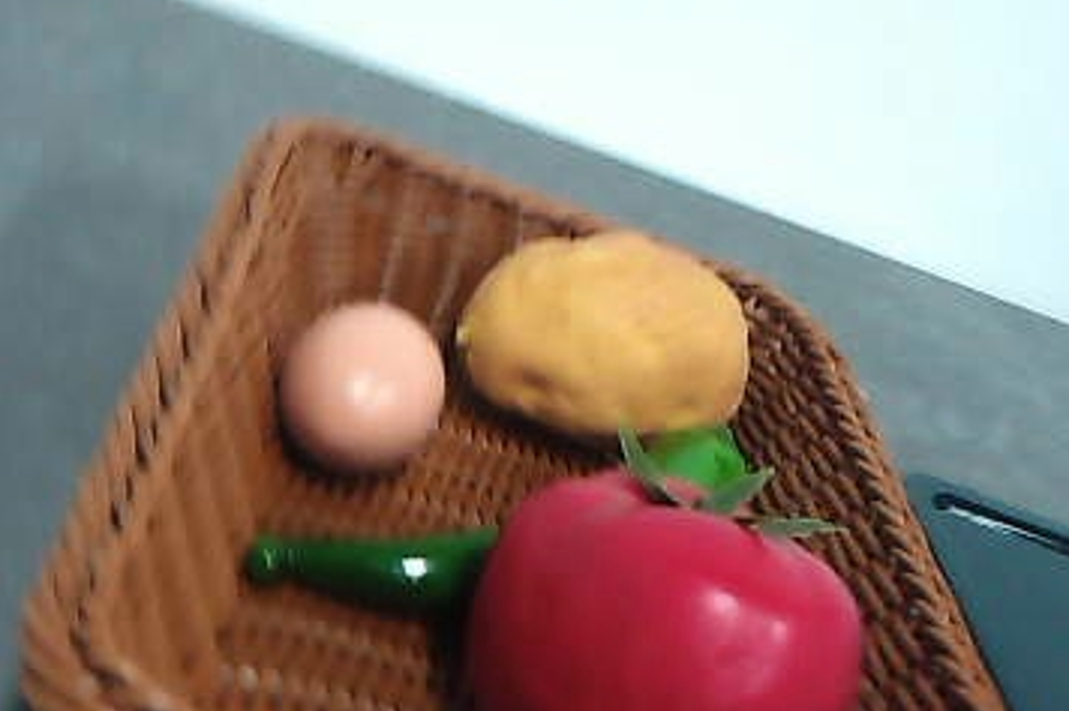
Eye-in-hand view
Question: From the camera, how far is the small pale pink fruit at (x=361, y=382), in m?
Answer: Approx. 0.341 meters

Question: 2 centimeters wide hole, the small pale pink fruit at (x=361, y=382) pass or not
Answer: No

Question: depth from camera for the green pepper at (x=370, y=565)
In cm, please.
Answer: Approx. 31.1 centimeters

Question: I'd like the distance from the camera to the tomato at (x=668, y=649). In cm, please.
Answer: Approx. 24.9 centimeters

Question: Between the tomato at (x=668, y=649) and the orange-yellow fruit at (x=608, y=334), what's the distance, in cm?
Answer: Approx. 15.2 centimeters

